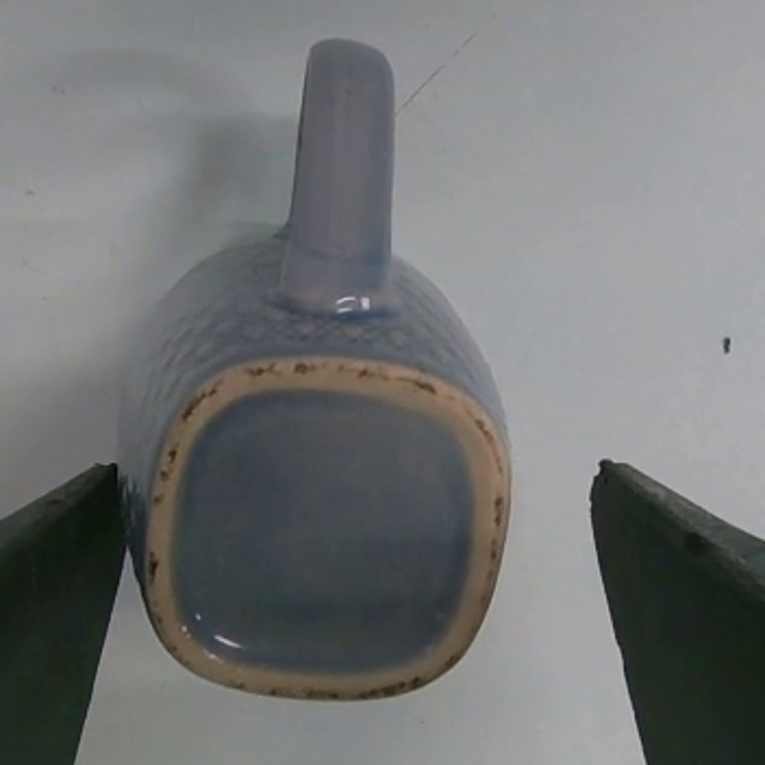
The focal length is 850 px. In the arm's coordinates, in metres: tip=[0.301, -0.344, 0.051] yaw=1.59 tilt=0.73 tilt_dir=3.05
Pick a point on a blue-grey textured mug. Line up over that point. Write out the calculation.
Blue-grey textured mug: pixel (316, 483)
Where the gripper would land: (359, 482)
Offset right in the image ≈ -0.010 m
Offset up in the image ≈ 0.014 m
Image right, in the arm's axes = (cos(yaw), sin(yaw)) = (cos(1.59), sin(1.59)) = (-0.019, 1.000)
Image up, in the arm's axes = (-sin(yaw), cos(yaw)) = (-1.000, -0.019)
Move = offset right * image right + offset up * image up = -0.010 * (-0.019, 1.000) + 0.014 * (-1.000, -0.019) = (-0.014, -0.010) m
Goal = tip + move = (0.301, -0.344) + (-0.014, -0.010) = (0.287, -0.354) m
Distance to move = sqrt((-0.014)^2 + (-0.010)^2) = 0.017 m
Lined up before the move (within 0.02 m)? 0.017 < 0.02, so yes
